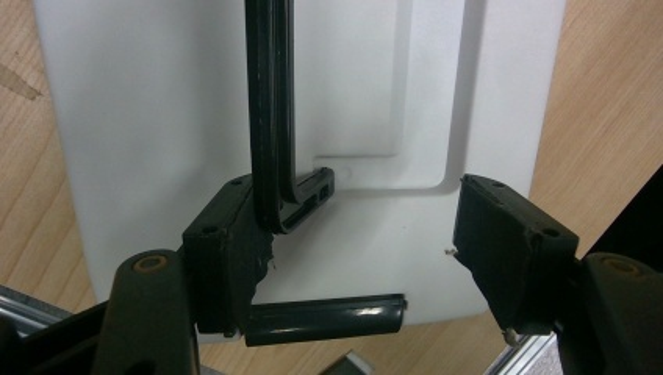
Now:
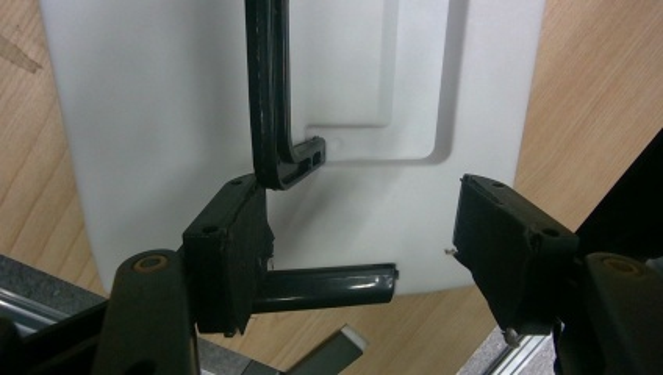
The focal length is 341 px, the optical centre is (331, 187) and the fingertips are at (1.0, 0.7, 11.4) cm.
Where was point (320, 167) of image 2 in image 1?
[327, 200]
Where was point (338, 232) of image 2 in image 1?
[344, 263]
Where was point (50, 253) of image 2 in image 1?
[49, 282]
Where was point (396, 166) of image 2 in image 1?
[407, 196]
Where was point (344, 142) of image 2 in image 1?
[353, 172]
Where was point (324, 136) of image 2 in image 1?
[332, 167]
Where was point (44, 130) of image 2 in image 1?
[43, 157]
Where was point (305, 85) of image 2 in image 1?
[311, 114]
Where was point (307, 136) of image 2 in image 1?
[314, 168]
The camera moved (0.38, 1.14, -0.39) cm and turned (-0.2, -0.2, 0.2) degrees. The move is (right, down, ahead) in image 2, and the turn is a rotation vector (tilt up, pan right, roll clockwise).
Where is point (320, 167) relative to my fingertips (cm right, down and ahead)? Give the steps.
Match in image 1: (327, 200)
Lens distortion: small
With the camera's turn undone = (327, 200) rotated by (0.2, 0.2, -0.2) degrees = (328, 199)
Disparity in y = 199 − 167 = 32 px
Pixels from centre = 199 − 187 = 12 px
Depth = (focal length × move down − pixels from centre × move ahead) ÷ disparity = (341 × 1.14 − 12 × (-0.39)) ÷ 32 = (388.74 − (-4.68)) ÷ 32 = 393.42 ÷ 32 = 12.3 cm
Right of the camera = (x − centre x) × depth ÷ focal length = (320 − 331) × 12.3 ÷ 341 = -0.4 cm
Down from the camera = (y − centre y) × depth ÷ focal length = (167 − 187) × 12.3 ÷ 341 = -0.7 cm
From the fingertips = (right, down, depth) − fingertips = (-0.4, -0.7, 12.3) − (1.0, 0.7, 11.4) = (-1.4, -1.4, 0.9) cm
Would closing now pinch that exact spot? maybe
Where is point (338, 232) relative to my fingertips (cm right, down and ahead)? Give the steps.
Match in image 1: (344, 263)
Lens distortion: small
With the camera's turn undone = (344, 263) rotated by (0.2, 0.2, -0.2) degrees = (345, 262)
Disparity in y = 262 − 232 = 30 px
Pixels from centre = 262 − 187 = 75 px
Depth = (focal length × move down − pixels from centre × move ahead) ÷ disparity = (341 × 1.14 − 75 × (-0.39)) ÷ 30 = (388.74 − (-29.25)) ÷ 30 = 417.99 ÷ 30 = 13.9 cm
Right of the camera = (x − centre x) × depth ÷ focal length = (338 − 331) × 13.9 ÷ 341 = 0.3 cm
Down from the camera = (y − centre y) × depth ÷ focal length = (232 − 187) × 13.9 ÷ 341 = 1.8 cm
From the fingertips = (right, down, depth) − fingertips = (0.3, 1.8, 13.9) − (1.0, 0.7, 11.4) = (-0.7, 1.1, 2.5) cm
Would closing now pinch that exact spot? no
